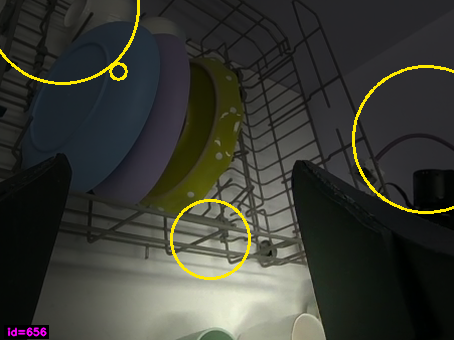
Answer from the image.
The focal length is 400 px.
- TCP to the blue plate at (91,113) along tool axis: 14.2 centimeters
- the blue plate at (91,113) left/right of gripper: left
